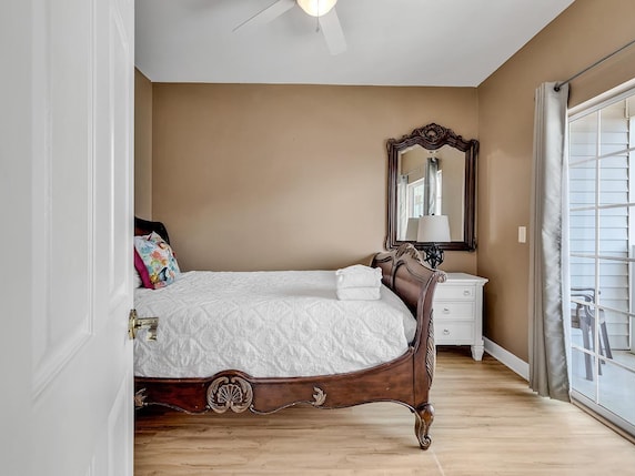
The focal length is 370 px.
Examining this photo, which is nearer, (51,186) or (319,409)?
(51,186)

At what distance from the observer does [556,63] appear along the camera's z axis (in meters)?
2.59

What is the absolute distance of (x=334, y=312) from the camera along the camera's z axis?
6.55 ft

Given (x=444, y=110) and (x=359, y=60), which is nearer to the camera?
(x=359, y=60)

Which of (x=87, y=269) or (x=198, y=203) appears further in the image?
(x=198, y=203)

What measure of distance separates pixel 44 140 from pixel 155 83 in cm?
386

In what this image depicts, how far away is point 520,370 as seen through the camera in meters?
2.95

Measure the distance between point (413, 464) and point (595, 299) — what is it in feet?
5.09

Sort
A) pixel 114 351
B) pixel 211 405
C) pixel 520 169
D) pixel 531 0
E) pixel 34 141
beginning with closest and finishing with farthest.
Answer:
pixel 34 141 → pixel 114 351 → pixel 211 405 → pixel 531 0 → pixel 520 169

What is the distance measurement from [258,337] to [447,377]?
172cm

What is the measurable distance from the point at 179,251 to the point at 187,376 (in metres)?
2.07

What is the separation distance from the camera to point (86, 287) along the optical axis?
573 mm

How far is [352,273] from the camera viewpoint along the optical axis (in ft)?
7.12

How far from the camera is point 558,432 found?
2128 mm

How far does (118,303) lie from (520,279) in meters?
3.07

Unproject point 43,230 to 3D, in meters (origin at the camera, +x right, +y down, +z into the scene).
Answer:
(-0.30, -0.01, 0.41)

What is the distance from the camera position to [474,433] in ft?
6.95

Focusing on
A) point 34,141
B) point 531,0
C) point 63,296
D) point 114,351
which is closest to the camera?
point 34,141

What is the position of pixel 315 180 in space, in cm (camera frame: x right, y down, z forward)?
(-2, -59, 383)

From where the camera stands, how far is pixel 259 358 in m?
1.96

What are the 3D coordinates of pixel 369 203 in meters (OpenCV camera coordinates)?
(0.54, -0.36, 3.85)

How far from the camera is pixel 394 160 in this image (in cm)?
380

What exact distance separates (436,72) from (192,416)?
3496 millimetres
